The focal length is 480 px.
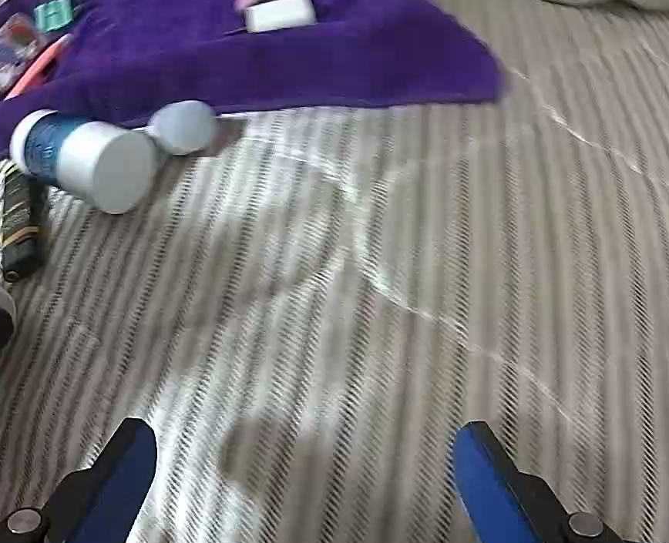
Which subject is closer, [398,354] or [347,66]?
[398,354]

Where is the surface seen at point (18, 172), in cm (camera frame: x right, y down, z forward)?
(-16.6, -5.5, 20.7)

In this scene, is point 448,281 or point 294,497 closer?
point 294,497

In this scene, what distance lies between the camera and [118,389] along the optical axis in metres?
0.148

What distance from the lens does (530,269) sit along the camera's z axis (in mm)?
150

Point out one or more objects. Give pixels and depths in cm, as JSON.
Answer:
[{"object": "grey-and-white striped bedspread", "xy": [567, 256], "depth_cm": 15.0}]

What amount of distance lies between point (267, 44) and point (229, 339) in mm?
120

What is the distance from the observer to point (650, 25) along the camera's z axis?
0.712ft

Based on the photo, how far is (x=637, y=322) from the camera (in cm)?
13.5

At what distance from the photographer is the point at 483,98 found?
19.0 centimetres

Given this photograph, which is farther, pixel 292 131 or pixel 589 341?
pixel 292 131

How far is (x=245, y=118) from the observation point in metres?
0.205

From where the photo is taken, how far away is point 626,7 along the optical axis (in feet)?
0.745

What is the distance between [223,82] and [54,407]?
0.152 m

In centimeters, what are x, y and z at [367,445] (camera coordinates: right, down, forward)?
(1.0, 5.0, 12.9)

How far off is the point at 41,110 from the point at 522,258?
0.754 ft

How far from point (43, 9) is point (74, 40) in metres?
0.071

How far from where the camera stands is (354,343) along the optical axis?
0.146 m
